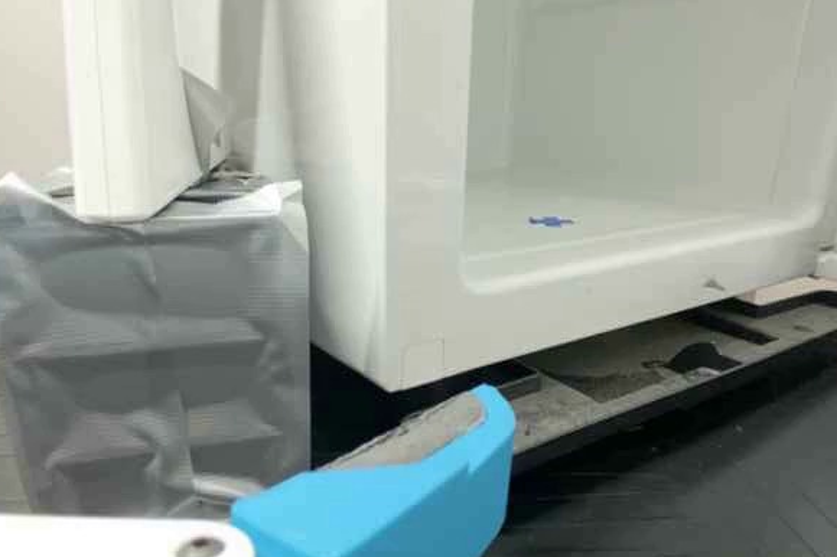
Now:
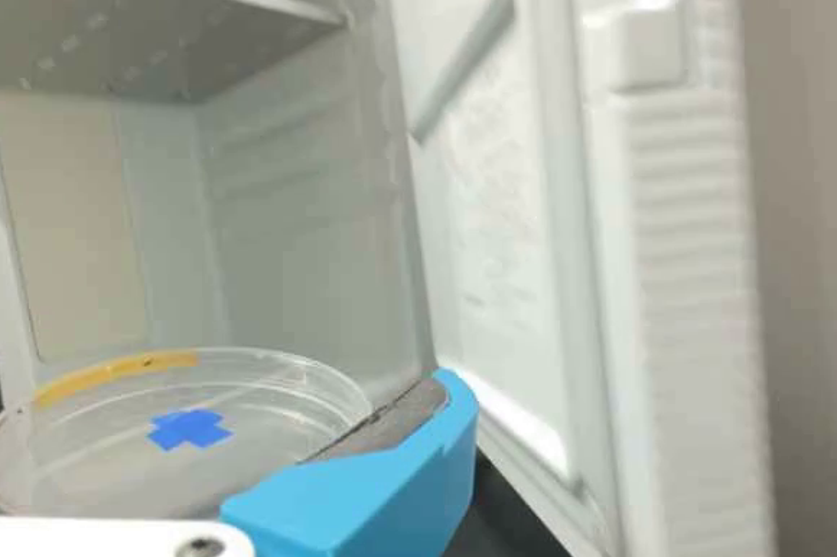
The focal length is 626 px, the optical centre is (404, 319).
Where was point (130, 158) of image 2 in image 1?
out of view
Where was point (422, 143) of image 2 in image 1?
out of view
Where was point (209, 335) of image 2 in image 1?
[489, 131]
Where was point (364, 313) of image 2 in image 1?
[742, 127]
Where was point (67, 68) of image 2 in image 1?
out of view
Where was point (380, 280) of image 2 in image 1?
[793, 82]
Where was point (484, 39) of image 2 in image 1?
out of view
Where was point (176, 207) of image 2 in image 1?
out of view
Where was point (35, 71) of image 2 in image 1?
out of view
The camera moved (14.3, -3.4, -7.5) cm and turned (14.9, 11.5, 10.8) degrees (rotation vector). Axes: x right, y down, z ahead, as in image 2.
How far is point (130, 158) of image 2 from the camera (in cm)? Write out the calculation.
In image 1: out of view, so can't triangulate
Depth by eye: about 59.3 cm
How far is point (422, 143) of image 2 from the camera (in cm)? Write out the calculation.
In image 1: out of view, so can't triangulate
Depth by eye: about 41.1 cm
